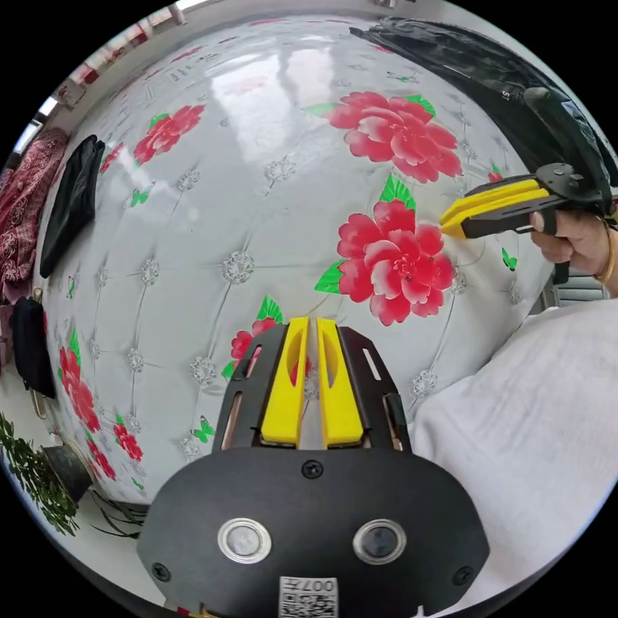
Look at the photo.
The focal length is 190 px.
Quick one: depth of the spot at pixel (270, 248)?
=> Approximately 19 cm.
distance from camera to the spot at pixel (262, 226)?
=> Approximately 19 cm.
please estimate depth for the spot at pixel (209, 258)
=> Approximately 19 cm.
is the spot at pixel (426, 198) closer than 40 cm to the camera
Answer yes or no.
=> Yes.
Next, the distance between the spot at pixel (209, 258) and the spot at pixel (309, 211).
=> Approximately 11 cm.
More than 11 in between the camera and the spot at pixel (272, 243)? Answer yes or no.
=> No.
